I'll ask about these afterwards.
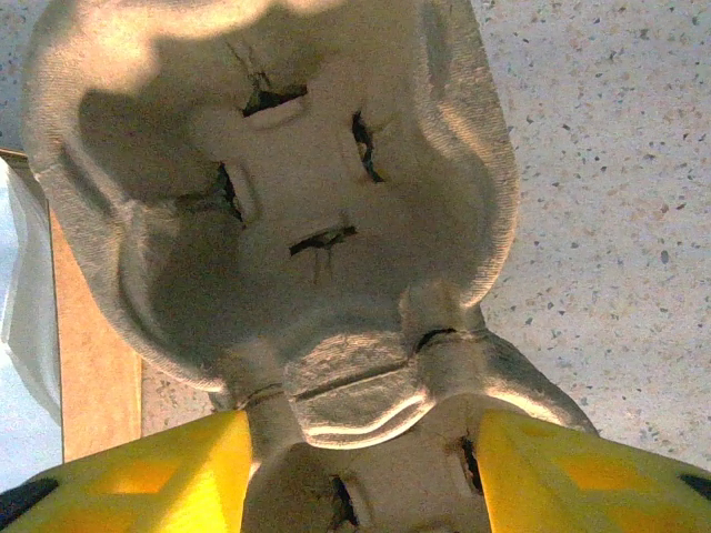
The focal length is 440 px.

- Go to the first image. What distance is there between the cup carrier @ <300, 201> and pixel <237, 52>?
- about 4.5 cm
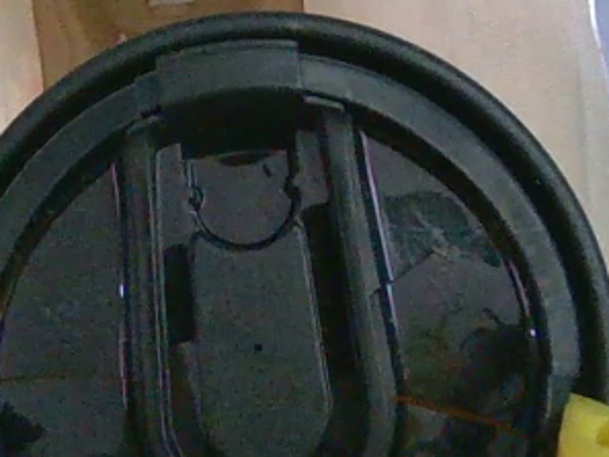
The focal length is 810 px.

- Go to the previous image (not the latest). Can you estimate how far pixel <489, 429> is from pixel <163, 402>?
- about 15.4 cm
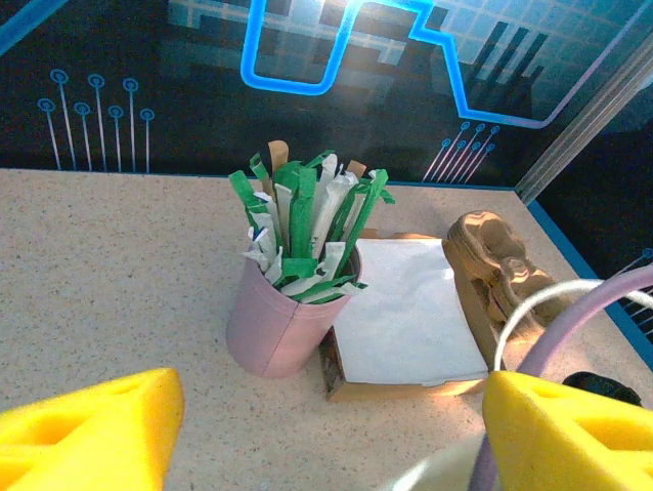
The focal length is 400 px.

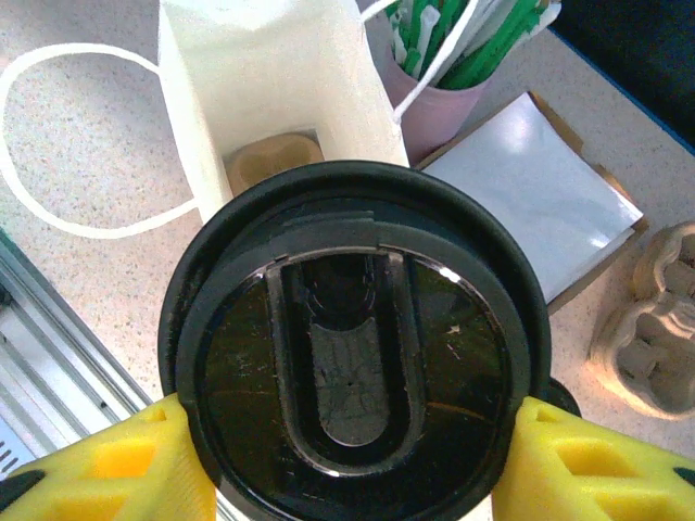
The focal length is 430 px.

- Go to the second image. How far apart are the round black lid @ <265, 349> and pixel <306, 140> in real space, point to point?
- about 2.3 cm
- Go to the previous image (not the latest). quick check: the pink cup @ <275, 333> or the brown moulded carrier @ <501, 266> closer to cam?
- the pink cup
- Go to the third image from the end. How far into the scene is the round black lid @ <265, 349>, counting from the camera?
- about 8.4 cm
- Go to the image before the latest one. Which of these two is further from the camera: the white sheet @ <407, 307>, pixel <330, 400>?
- the white sheet @ <407, 307>
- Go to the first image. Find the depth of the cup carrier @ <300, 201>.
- about 13.7 cm
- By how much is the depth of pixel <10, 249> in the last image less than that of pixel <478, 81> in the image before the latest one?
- 17.3 cm
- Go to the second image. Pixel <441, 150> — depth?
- about 8.7 cm
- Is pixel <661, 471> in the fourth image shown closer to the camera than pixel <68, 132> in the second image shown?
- yes
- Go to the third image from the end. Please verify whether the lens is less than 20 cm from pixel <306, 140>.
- yes
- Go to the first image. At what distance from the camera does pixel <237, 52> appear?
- about 11.3 cm
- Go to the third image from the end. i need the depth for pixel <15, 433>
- about 8.6 cm
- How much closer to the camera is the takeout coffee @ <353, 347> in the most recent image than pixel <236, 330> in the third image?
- 32.0 cm
